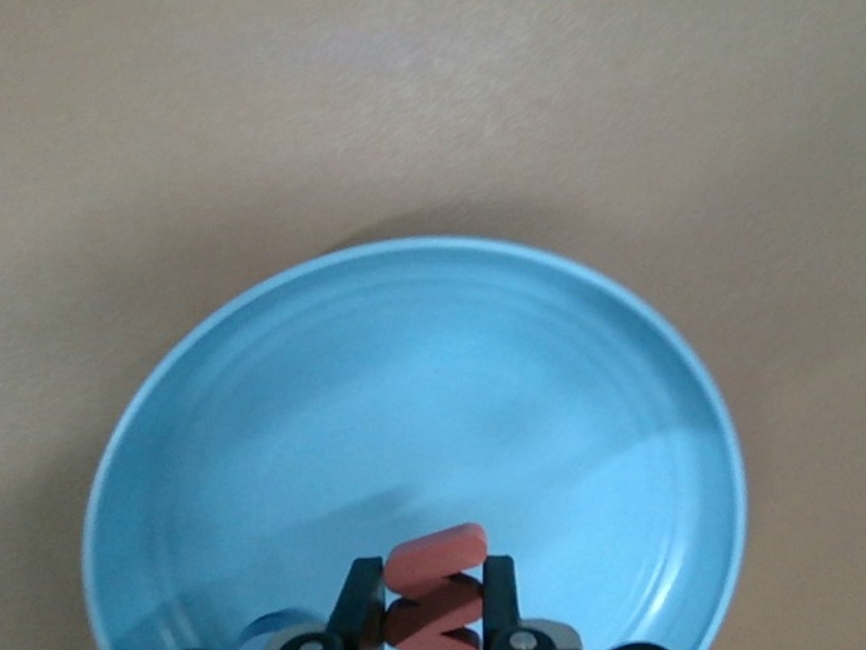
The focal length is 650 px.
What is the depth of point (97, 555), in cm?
17.8
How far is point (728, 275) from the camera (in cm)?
21.1
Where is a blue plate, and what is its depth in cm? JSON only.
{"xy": [395, 392], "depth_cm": 19.9}
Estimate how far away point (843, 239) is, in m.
0.214
